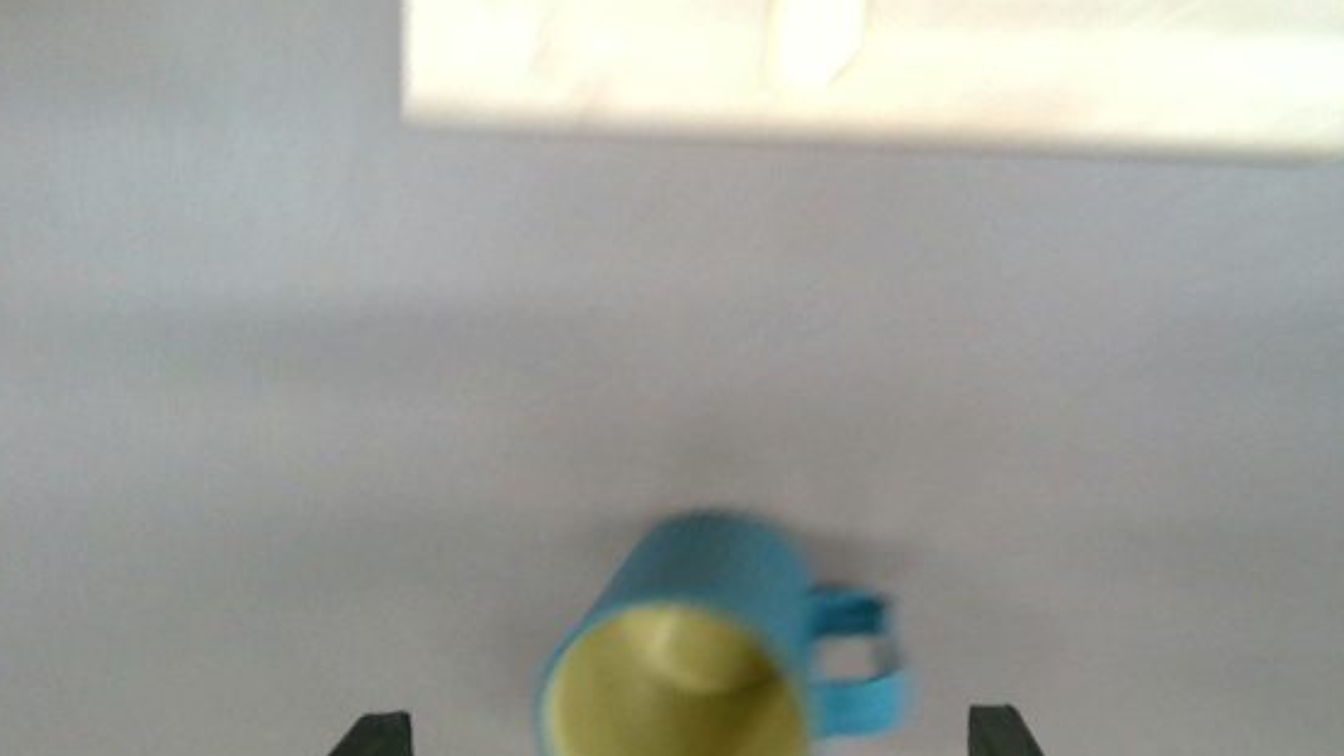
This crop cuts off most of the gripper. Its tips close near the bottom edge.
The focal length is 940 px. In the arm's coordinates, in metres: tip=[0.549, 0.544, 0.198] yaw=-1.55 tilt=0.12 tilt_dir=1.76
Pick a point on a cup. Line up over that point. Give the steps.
Cup: pixel (686, 706)
Spot straight below the gripper: (780, 470)
Error right in the image ~ -0.035 m
Error up in the image ~ -0.086 m
Image right, in the arm's axes = (cos(yaw), sin(yaw)) = (cos(-1.55), sin(-1.55)) = (0.021, -1.000)
Image up, in the arm's axes = (-sin(yaw), cos(yaw)) = (1.000, 0.021)
Move = error right * image right + error up * image up = -0.035 * (0.021, -1.000) + (-0.086) * (1.000, 0.021) = (-0.087, 0.033) m
New position = tip + move = (0.549, 0.544) + (-0.087, 0.033) = (0.462, 0.577) m
Length of the move = sqrt((-0.087)**2 + 0.033**2) = 0.093 m
Lined up already (within 0.02 m)? 0.093 >= 0.02, so no
